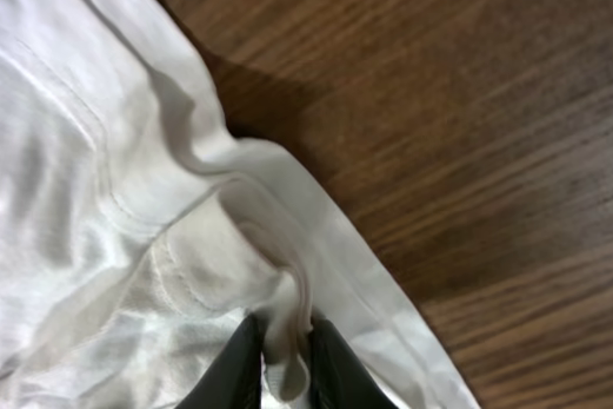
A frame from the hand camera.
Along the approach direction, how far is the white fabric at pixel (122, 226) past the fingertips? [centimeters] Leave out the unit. 1.5
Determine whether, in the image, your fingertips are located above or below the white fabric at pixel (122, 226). below
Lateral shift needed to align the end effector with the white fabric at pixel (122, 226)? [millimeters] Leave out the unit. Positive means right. -44
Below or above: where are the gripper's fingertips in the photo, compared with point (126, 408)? above
